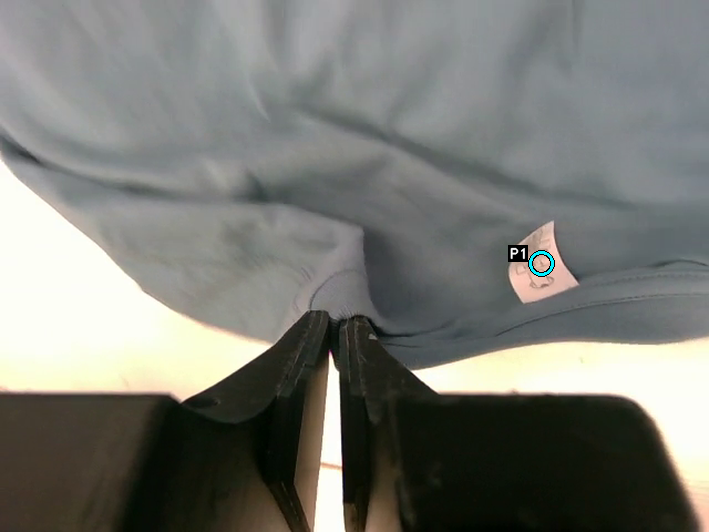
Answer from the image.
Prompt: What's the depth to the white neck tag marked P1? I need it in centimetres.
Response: 20

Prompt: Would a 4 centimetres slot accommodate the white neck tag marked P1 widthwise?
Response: Yes.

